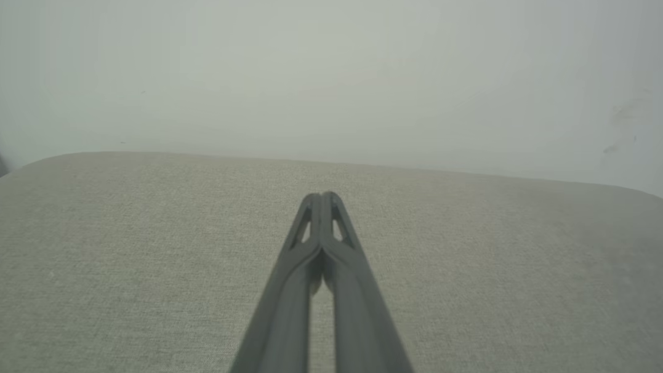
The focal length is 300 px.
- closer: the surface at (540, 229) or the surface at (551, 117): the surface at (540, 229)
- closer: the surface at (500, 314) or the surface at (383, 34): the surface at (500, 314)
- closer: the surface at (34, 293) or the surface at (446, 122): the surface at (34, 293)
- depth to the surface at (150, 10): 50cm
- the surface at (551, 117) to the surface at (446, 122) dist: 24cm
